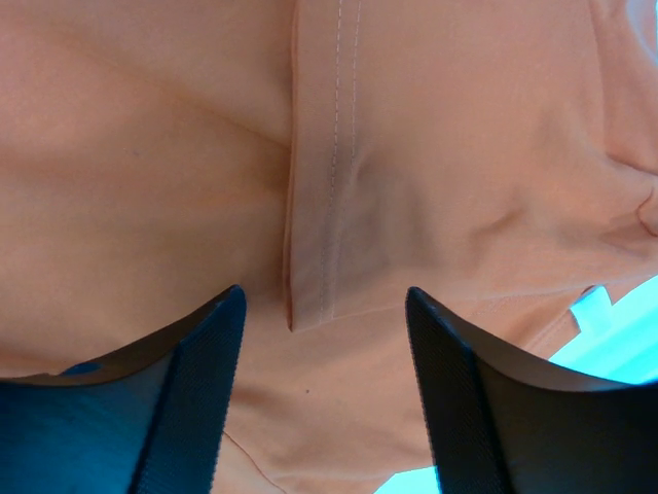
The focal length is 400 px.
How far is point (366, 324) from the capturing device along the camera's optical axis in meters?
0.184

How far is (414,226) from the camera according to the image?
17.2cm

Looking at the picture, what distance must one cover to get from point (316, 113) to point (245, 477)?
16.9 centimetres

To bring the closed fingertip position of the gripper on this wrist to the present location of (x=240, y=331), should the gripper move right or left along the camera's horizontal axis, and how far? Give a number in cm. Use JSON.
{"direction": "left", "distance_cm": 3.1}

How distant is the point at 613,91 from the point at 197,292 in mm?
207

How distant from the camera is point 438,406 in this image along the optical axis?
11.2cm

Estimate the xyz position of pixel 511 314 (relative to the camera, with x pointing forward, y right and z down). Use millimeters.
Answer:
(223, 101, 38)

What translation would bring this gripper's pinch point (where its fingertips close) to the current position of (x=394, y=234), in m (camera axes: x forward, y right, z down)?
(0.020, 0.030, -0.023)

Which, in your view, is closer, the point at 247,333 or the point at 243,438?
the point at 247,333

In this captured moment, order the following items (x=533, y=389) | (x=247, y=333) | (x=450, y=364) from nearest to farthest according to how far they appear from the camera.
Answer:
1. (x=533, y=389)
2. (x=450, y=364)
3. (x=247, y=333)

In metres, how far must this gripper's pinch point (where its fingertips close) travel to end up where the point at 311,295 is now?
0.013

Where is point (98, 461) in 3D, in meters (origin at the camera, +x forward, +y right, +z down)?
(0.062, -0.036, 0.034)

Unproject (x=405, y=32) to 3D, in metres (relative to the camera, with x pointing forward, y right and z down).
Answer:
(0.138, 0.026, -0.074)

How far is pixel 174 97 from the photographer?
0.119 metres

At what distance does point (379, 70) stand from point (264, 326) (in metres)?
0.106

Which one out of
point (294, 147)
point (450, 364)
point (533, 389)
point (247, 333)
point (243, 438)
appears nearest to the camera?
point (533, 389)

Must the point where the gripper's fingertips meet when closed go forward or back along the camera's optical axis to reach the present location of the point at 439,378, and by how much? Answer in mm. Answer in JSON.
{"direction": "back", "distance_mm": 37}

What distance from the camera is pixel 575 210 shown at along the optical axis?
8.29 inches

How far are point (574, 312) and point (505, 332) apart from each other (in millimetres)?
56

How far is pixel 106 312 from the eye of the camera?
135 mm

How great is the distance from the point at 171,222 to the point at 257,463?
12.7 centimetres

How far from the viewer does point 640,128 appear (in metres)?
0.206

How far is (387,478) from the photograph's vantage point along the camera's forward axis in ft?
0.756

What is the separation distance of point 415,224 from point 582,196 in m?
0.103

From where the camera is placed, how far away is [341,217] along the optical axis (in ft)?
0.512

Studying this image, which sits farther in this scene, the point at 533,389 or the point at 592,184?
the point at 592,184

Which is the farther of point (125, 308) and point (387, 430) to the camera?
point (387, 430)
